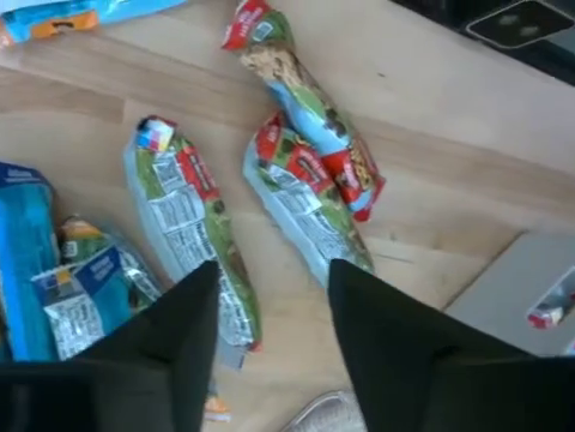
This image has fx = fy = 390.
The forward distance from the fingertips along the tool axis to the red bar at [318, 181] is ten centimetres.
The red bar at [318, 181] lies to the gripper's right.
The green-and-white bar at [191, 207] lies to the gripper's left.
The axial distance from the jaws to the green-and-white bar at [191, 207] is nine centimetres.
